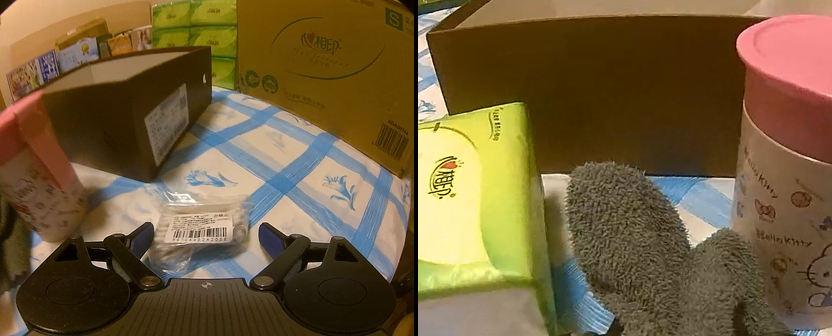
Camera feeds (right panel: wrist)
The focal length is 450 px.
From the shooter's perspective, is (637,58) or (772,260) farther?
(637,58)

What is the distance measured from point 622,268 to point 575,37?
166 mm

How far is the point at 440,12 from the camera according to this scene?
748mm

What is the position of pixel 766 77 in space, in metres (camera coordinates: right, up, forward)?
(0.049, 0.032, 0.148)

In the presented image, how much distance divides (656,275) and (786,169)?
69 mm

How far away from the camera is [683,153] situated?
296 millimetres

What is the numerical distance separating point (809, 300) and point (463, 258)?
0.516ft

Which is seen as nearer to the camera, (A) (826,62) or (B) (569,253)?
(A) (826,62)

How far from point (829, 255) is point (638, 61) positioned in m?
0.154

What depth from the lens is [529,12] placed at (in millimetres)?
436

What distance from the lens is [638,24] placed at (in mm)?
244

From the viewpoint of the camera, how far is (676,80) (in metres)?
0.262

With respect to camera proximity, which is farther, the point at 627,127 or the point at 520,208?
the point at 627,127

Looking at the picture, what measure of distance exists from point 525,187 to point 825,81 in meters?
0.135

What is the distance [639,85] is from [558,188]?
0.312 feet

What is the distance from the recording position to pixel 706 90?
0.866ft

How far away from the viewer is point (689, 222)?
0.899ft

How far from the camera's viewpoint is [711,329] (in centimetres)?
11.2

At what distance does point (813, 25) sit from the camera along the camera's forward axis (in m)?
0.183

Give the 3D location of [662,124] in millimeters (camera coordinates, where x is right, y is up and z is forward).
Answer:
(24, 28, 284)

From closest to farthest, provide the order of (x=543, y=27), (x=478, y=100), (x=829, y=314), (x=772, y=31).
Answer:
(x=772, y=31)
(x=829, y=314)
(x=543, y=27)
(x=478, y=100)

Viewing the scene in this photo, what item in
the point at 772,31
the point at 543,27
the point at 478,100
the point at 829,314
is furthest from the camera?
the point at 478,100

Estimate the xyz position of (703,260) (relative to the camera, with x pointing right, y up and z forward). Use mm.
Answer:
(25, -30, 140)
